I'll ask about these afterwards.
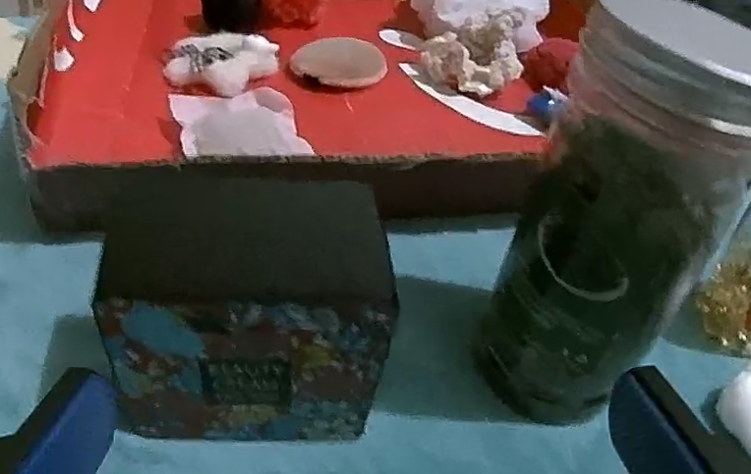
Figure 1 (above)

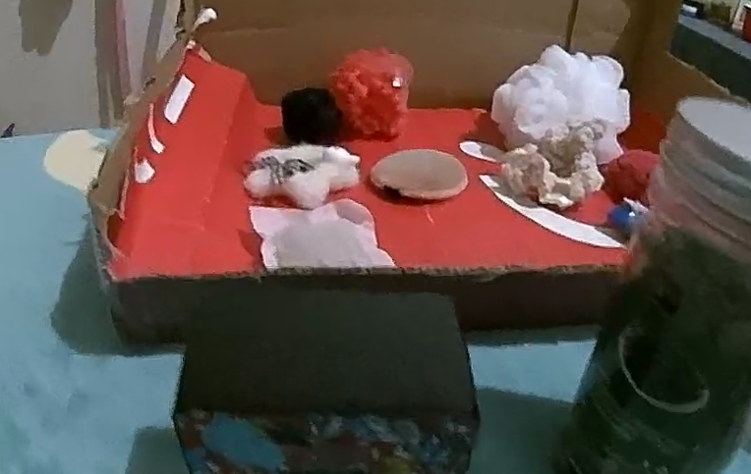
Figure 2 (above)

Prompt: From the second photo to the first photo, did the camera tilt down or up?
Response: Down.

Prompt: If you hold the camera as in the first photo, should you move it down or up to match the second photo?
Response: Up.

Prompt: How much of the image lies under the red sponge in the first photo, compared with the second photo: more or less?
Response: More.

